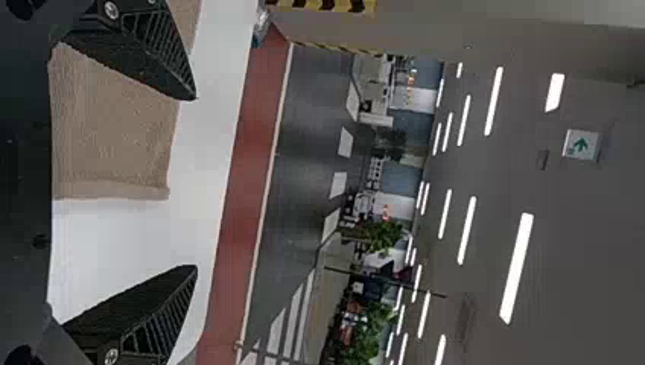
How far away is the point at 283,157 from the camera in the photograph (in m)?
3.42

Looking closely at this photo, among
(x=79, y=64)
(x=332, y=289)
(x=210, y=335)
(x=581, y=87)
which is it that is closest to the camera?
(x=79, y=64)

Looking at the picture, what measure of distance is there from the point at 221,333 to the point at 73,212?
2.76 meters

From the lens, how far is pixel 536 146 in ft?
12.68

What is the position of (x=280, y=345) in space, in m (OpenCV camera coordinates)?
(-0.671, 2.370, 4.720)

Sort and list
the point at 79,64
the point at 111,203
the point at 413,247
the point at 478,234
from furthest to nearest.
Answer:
the point at 413,247
the point at 478,234
the point at 111,203
the point at 79,64

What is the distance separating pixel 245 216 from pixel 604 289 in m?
2.71

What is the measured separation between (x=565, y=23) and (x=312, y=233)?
451.9cm

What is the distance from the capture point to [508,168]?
4.66 metres

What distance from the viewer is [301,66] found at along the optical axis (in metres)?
3.48

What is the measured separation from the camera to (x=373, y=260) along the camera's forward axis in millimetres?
11666

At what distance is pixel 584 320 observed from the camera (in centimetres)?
244.3

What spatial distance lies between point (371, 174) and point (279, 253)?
35.882 ft

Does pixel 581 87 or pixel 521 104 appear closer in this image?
pixel 581 87

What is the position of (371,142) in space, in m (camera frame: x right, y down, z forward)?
(1.810, -1.584, 13.456)

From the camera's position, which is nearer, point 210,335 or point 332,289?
point 210,335

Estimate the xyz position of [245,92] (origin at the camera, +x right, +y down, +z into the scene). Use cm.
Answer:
(-57.9, -63.1, 233.5)

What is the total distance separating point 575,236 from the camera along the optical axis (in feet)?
9.04

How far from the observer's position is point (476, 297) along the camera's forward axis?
16.052ft

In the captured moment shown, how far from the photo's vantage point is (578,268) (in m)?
2.62

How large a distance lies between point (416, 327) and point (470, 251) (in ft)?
14.66

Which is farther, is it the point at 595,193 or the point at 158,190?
the point at 595,193

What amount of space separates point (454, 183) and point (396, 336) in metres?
6.88
